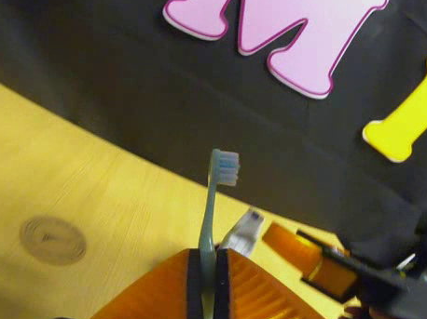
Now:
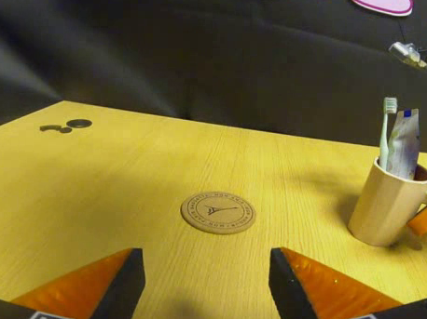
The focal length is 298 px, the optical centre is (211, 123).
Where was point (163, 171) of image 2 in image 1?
[16, 182]
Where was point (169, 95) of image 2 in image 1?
[63, 94]
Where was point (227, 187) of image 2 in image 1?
[72, 216]
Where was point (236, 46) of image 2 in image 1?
[133, 74]
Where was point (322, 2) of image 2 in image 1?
[236, 60]
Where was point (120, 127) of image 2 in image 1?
[4, 117]
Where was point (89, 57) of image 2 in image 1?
[1, 37]
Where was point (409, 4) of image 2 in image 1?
[328, 88]
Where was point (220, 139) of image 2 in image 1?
[86, 157]
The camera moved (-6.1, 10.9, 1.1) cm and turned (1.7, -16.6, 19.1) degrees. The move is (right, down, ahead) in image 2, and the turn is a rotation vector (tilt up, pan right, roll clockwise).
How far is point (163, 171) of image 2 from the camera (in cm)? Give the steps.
Same point in image 1: (16, 182)
Lens distortion: too large to triangulate
Depth ≈ 43.3 cm
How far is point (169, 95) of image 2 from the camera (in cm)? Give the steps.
Same point in image 1: (63, 94)
Lens distortion: too large to triangulate
Depth ≈ 64.6 cm
